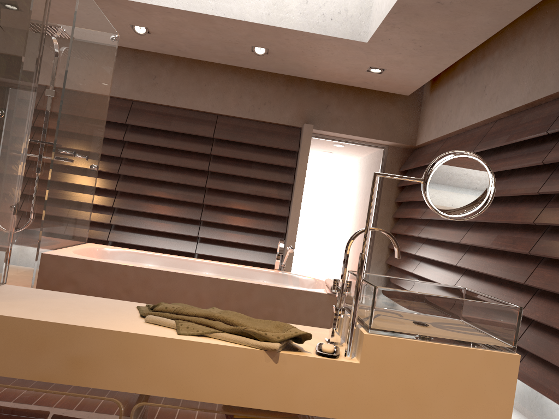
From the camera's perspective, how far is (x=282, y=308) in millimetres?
3106

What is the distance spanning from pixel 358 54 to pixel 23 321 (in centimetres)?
384

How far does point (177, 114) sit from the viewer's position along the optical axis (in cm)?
556

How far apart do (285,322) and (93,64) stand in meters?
2.24

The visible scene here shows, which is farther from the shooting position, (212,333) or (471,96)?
(471,96)

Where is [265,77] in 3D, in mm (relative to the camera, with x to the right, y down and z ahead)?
(-161, -1527, 5586)

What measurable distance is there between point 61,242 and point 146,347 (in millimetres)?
2435

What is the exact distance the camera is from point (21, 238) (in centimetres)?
386

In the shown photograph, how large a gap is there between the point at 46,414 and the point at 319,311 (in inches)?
78.7

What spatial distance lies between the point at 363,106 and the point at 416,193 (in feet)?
3.93

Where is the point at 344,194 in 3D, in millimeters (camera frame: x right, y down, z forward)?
(799, -184, 5932)

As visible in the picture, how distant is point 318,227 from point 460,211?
463cm

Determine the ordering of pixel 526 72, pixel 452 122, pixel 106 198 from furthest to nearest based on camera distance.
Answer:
pixel 106 198
pixel 452 122
pixel 526 72

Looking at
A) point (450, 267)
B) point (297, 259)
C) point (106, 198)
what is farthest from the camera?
point (297, 259)

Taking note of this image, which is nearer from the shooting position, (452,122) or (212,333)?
(212,333)

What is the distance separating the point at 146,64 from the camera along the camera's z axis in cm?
550

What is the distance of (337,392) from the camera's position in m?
1.25

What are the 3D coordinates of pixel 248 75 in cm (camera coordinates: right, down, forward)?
(-35, -155, 557)

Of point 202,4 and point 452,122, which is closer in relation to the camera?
point 202,4

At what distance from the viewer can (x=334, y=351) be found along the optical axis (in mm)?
1315

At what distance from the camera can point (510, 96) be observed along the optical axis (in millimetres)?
3663

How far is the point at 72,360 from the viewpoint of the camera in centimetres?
121

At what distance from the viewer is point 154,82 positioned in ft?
18.0
